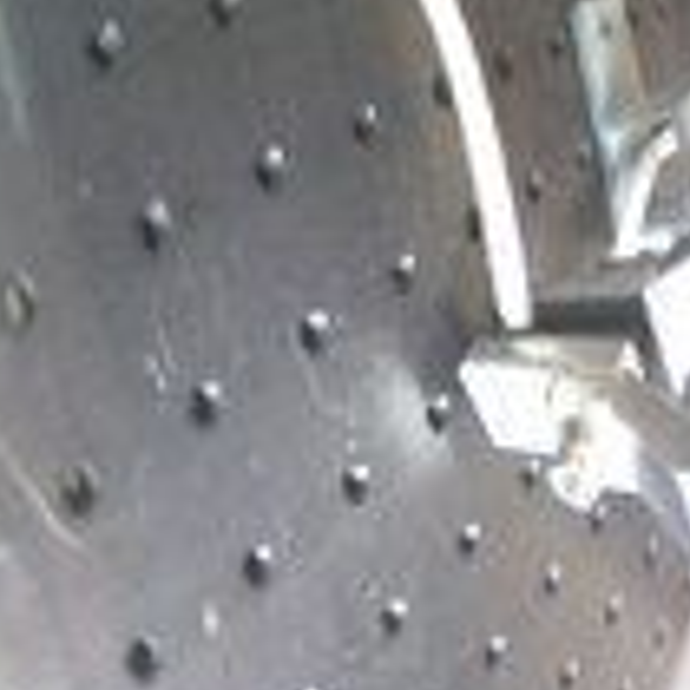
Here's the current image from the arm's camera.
The z-distance from the camera to the spot at (x=627, y=16) is 20.7 cm.
Between the spot at (x=299, y=496) and the spot at (x=437, y=371), the one that lies farther from the camera is the spot at (x=437, y=371).
The spot at (x=621, y=154) is at a depth of 19.4 cm.
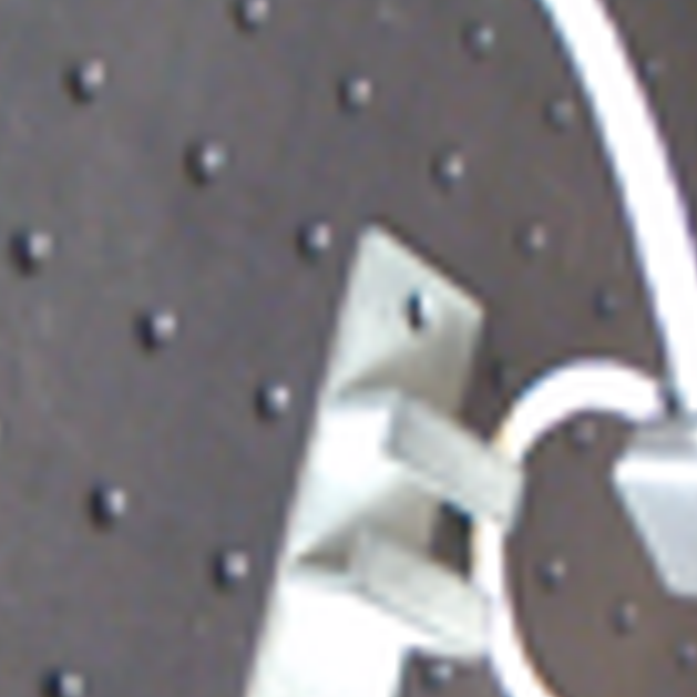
The z-distance from the camera to the black perforated board at pixel (x=5, y=117) is 17.7 cm.
Between the spot at (x=97, y=548) and the spot at (x=548, y=76), the one that lies farther from the camera is the spot at (x=548, y=76).
The spot at (x=138, y=445) is at a depth of 18.6 cm.
